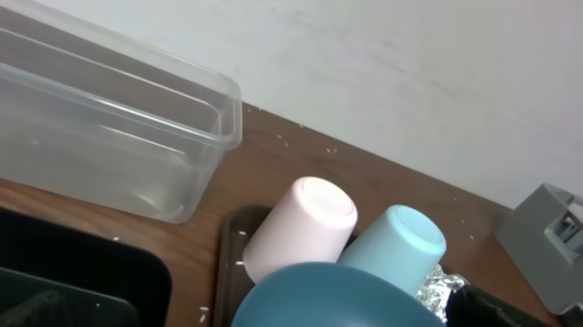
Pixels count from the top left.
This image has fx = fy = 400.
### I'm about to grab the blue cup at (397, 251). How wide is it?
5.8 cm

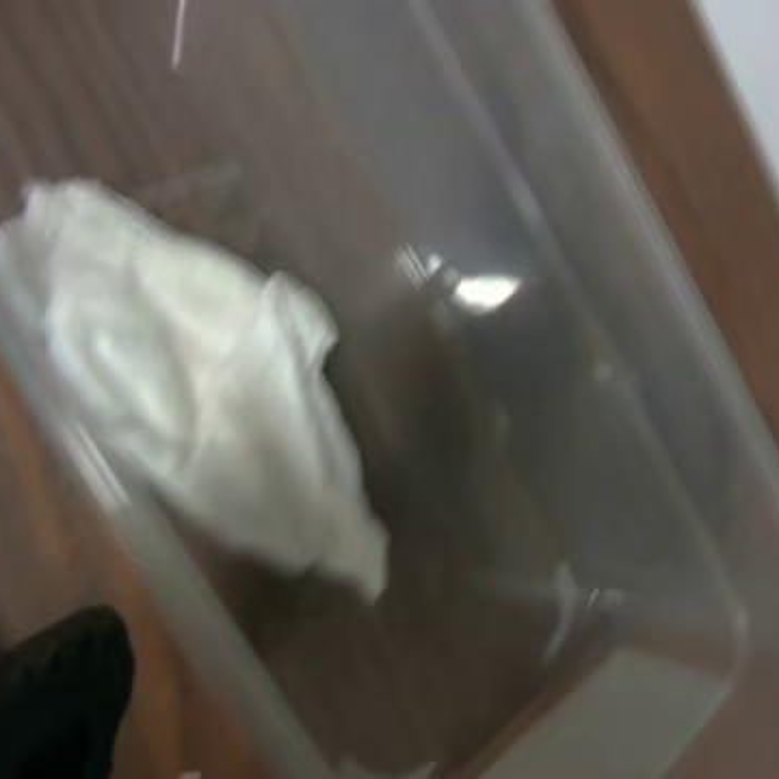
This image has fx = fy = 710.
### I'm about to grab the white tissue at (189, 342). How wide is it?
6.6 cm

